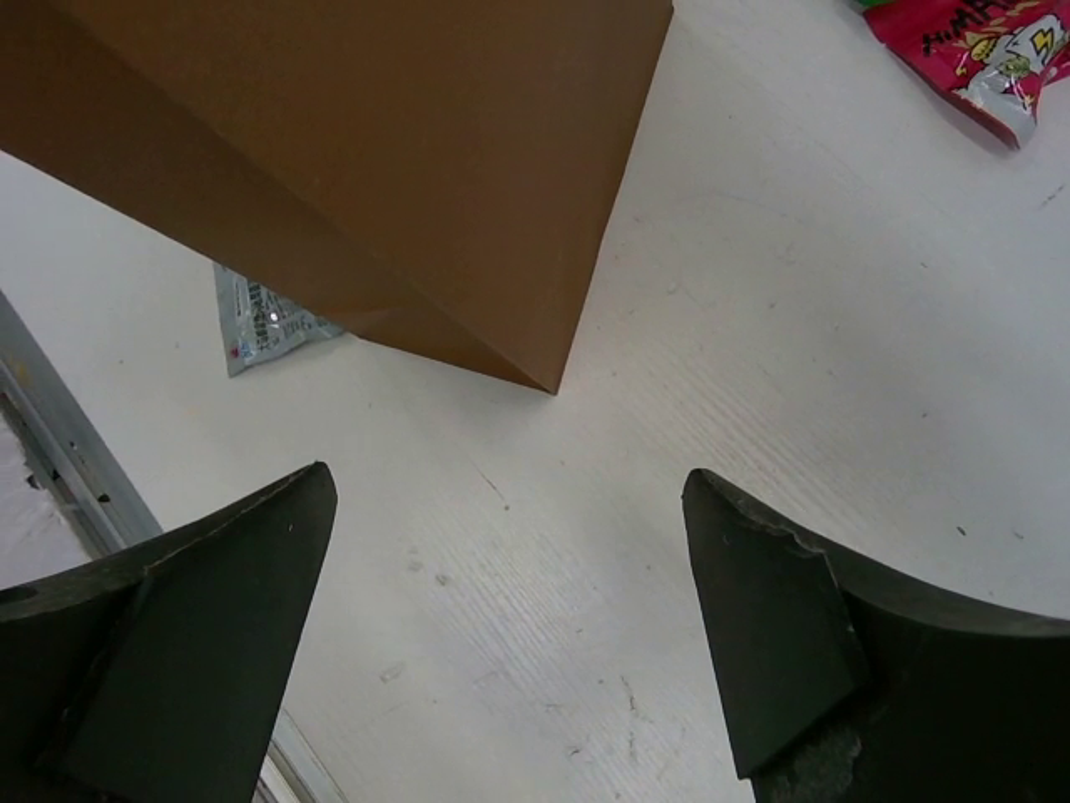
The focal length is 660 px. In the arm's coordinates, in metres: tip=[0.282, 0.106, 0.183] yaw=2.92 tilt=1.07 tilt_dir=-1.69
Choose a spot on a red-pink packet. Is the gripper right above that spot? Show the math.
Red-pink packet: pixel (970, 59)
Going straight down, the gripper lands at: (586, 505)
Gap right in the picture ≈ 0.176 m
Gap up in the picture ≈ 0.197 m
Picture right, in the arm's axes = (cos(yaw), sin(yaw)) = (cos(2.92), sin(2.92)) = (-0.976, 0.220)
Picture up, in the arm's axes = (-sin(yaw), cos(yaw)) = (-0.220, -0.976)
Move = gap right × picture right + gap up × picture up = 0.176 × (-0.976, 0.220) + 0.197 × (-0.220, -0.976) = (-0.215, -0.154) m
New position = tip + move = (0.282, 0.106) + (-0.215, -0.154) = (0.067, -0.048) m
Length of the move = √((-0.215)² + (-0.154)²) = 0.264 m
Lined up (within 0.02 m)? 0.264 ≥ 0.02, so no
